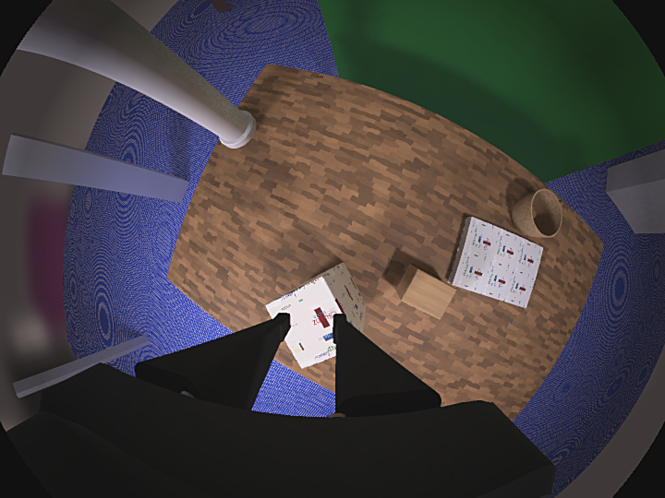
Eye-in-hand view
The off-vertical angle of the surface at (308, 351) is 90 degrees.
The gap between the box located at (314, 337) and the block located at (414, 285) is 2.3 inches.
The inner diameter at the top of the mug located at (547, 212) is 3.1 inches.
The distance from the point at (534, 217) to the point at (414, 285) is 12.4 inches.
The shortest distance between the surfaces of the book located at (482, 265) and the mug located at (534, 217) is 0.4 inches.
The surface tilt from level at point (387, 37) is 90 degrees.
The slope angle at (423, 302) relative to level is 0 degrees.
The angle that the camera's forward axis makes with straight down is 10 degrees.
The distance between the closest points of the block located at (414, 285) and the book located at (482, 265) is 0.4 inches.
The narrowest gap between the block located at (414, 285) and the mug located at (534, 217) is 7.2 inches.
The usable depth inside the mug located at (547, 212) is 2.8 inches.
